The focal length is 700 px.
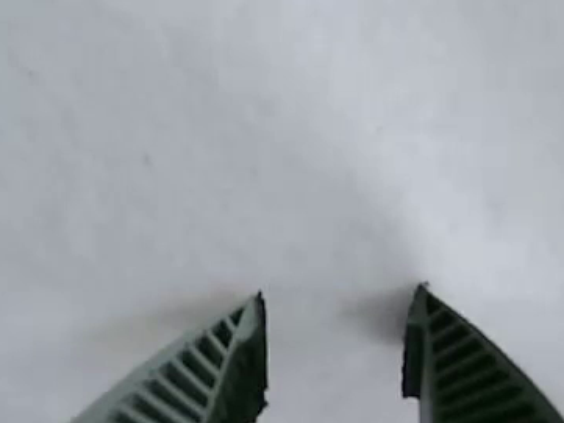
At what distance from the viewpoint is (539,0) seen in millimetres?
114

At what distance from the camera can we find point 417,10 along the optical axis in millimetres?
115

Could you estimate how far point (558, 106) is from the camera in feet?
0.38

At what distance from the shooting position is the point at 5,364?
0.13m

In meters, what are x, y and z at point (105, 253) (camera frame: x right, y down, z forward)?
(-0.031, 0.007, 0.127)

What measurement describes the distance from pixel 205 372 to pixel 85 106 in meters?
0.05

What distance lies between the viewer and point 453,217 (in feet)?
0.40

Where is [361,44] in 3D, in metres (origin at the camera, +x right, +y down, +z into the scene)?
(0.013, -0.028, 0.117)

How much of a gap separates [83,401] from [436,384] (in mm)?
73

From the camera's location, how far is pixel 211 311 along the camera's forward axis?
5.04 inches

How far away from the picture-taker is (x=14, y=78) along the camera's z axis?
0.12 metres

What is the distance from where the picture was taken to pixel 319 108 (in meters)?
0.12

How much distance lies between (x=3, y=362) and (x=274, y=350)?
0.05 metres

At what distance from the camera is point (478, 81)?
0.383ft

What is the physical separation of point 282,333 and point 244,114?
0.04m

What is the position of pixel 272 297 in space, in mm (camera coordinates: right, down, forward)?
(-2, 15, 126)

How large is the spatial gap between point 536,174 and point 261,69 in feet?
0.17

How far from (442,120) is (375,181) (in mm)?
15
